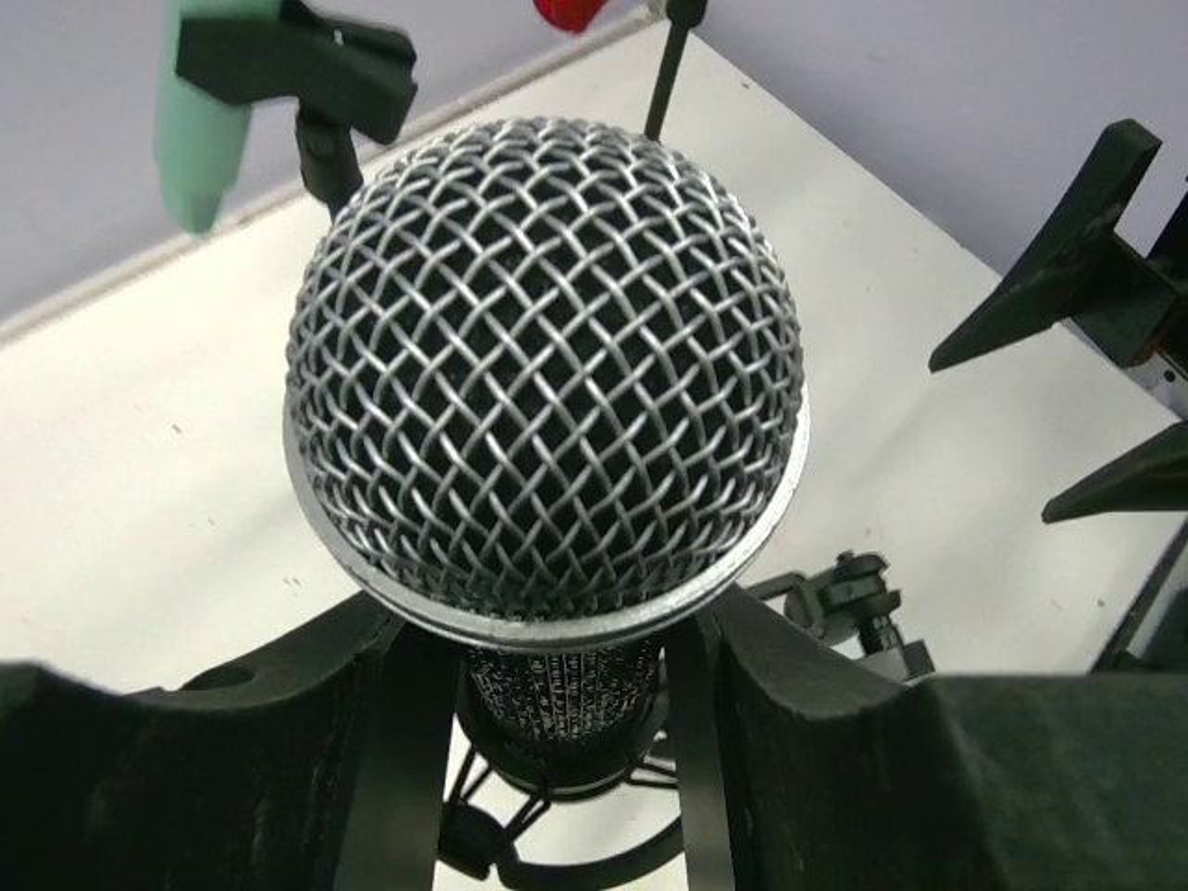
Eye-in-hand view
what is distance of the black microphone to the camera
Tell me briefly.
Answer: About 6.7 centimeters.
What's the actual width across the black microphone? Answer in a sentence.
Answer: I'd estimate 5.8 centimeters.
